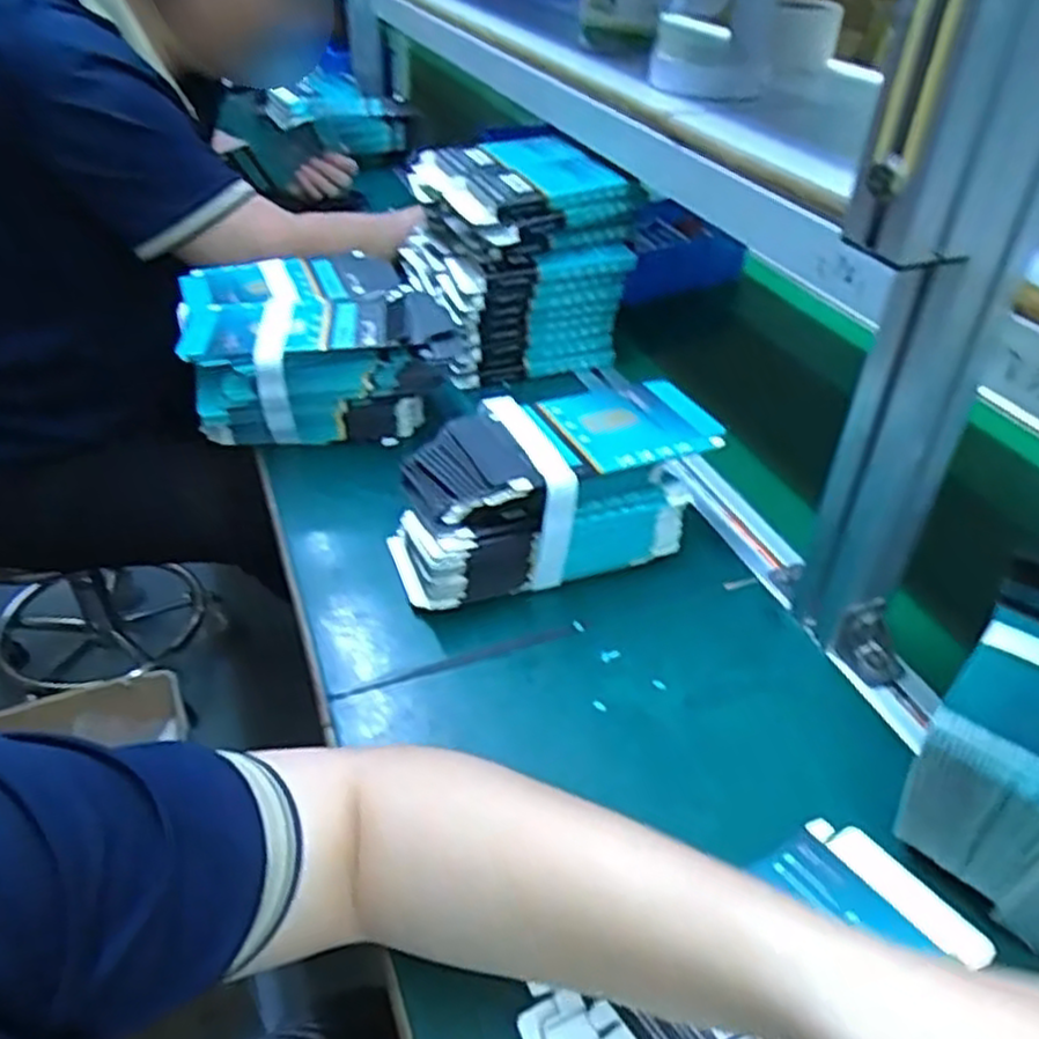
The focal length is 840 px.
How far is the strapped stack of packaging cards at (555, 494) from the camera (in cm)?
57.4
